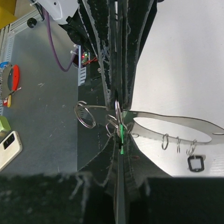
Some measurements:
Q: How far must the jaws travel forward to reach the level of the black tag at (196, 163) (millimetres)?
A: 85 mm from the fingertips.
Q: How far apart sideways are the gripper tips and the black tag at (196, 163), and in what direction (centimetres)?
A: Something like 13.7 cm right.
